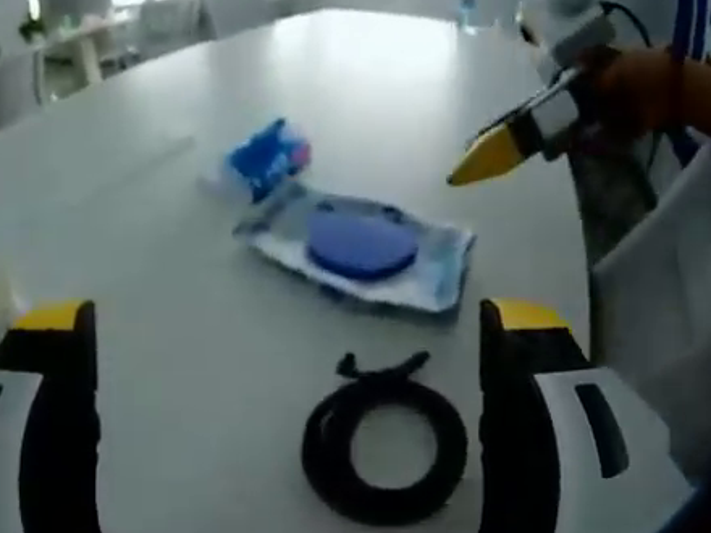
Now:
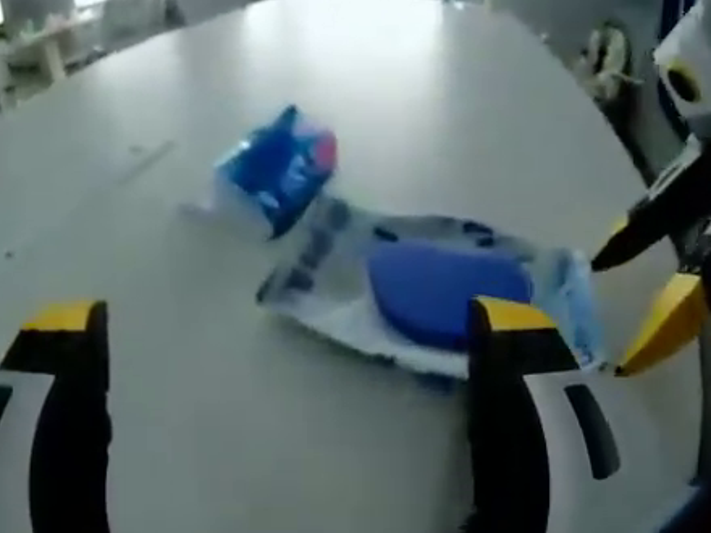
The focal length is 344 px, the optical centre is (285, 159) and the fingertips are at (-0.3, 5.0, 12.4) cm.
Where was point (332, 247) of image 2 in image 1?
[284, 209]
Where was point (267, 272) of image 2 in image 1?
[240, 219]
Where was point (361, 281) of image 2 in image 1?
[301, 231]
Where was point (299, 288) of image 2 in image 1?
[262, 229]
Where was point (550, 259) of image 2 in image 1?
[439, 234]
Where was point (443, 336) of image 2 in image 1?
[345, 268]
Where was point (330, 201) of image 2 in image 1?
[292, 182]
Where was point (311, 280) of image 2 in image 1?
[269, 226]
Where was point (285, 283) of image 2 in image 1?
[252, 227]
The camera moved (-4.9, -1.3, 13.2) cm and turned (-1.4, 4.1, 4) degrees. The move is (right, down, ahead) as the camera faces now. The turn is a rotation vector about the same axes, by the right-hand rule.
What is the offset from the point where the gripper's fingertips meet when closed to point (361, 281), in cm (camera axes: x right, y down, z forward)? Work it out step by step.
Same point in image 1: (301, 231)
Lens distortion: small
Without the rotation = (301, 231) rotated by (1.4, -4.1, -4) degrees = (281, 222)
Disparity in x = 281 − 361 = -80 px
Pixels from centre = 281 − 285 = -4 px
Depth = (focal length × move right − pixels from centre × move ahead) ÷ disparity = (344 × (-4.9) − (-4) × 13.2) ÷ (-80) = (-1685.6 − (-52.8)) ÷ (-80) = -1632.8 ÷ (-80) = 20.4 cm
Right of the camera ≈ 4.8 cm
Down from the camera ≈ 7.8 cm
Offset = (right, down, depth) − fingertips = (4.8, 7.8, 20.4) − (-0.3, 5.0, 12.4) = (5.1, 2.8, 8.0) cm
Between the fingers? no
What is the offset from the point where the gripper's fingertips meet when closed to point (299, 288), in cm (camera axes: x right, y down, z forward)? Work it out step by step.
Same point in image 1: (262, 229)
Lens distortion: too large to triangulate
Depth by eye ≈ 19.3 cm
Right of the camera ≈ 0.8 cm
Down from the camera ≈ 7.6 cm
Offset = (right, down, depth) − fingertips = (0.8, 7.6, 19.3) − (-0.3, 5.0, 12.4) = (1.1, 2.6, 6.9) cm
Between the fingers? no
